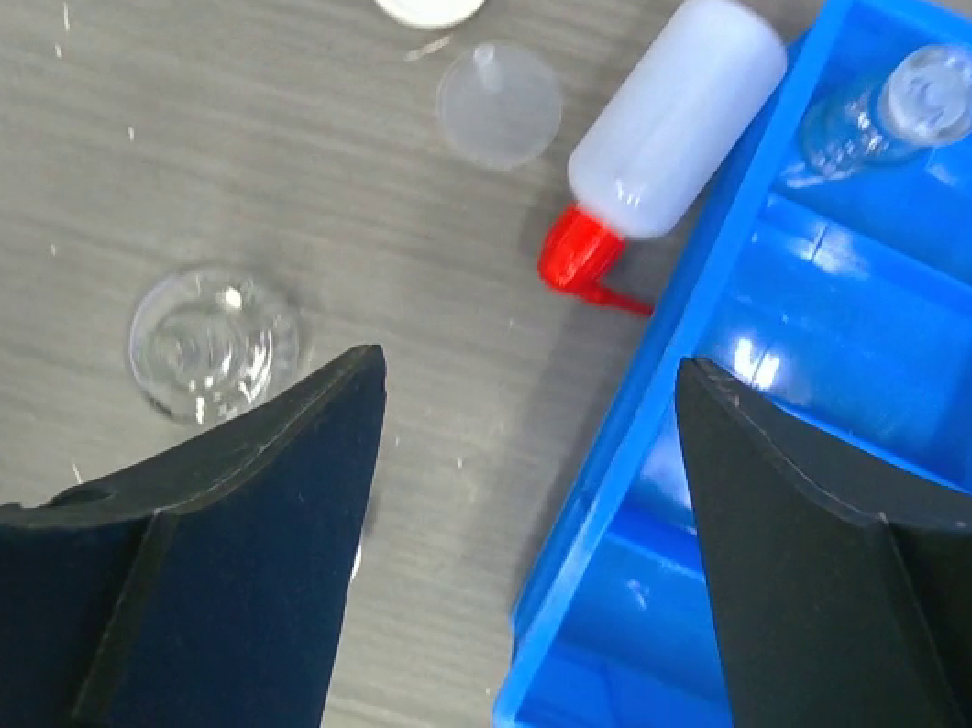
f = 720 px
### For a person standing where the camera is and facing the same way, which hand, left or right, is nearer to the bottle at [706, 76]?
a) right b) left
a

### Is 'go right' good advice for getting the gripper to the bottle at [706, 76], judging by the camera view?
a) yes b) no
a

### Hooking the blue divided plastic bin at [923, 307] and towing it rightward across the picture would take it which way, toward the centre or away from the centre?
a) toward the centre b) away from the centre
b

